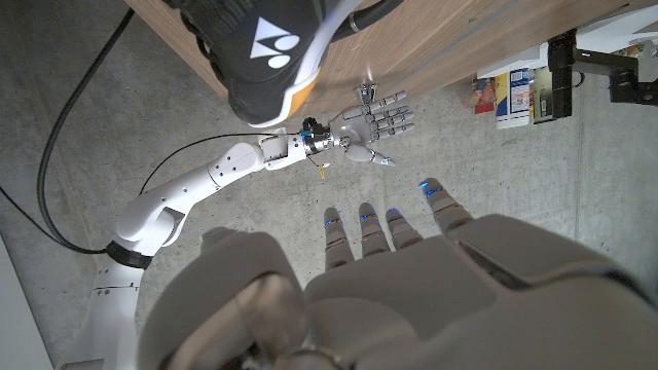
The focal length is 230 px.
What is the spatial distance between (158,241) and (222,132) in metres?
0.490

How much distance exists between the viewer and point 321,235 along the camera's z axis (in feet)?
3.360

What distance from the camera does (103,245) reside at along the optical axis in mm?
863

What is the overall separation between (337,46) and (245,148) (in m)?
0.276

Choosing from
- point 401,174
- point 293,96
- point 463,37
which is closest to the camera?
point 293,96

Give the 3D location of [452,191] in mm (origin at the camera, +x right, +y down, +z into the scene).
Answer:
(601, -21, 1115)

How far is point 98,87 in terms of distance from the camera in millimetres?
792

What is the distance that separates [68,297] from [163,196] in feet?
2.562

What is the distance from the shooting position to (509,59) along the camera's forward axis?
2.035ft

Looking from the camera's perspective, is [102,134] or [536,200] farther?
[536,200]

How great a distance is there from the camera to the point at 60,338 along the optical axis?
865mm

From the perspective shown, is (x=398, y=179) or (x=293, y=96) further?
(x=398, y=179)

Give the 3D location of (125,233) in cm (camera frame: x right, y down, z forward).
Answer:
(-43.0, 7.2, 48.0)

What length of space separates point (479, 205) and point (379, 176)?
556 mm

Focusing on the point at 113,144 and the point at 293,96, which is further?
the point at 113,144

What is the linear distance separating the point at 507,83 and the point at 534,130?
1.567 feet

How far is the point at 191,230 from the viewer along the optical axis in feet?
3.051

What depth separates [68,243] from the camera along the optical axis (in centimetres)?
45.5

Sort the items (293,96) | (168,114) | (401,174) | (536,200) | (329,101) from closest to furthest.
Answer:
(293,96), (329,101), (168,114), (401,174), (536,200)

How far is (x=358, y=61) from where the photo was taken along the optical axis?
0.445 metres

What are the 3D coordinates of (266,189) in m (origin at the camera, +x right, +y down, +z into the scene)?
(-0.266, -0.026, 0.956)

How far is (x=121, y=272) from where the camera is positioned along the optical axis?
0.484 meters

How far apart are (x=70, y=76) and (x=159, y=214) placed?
687mm
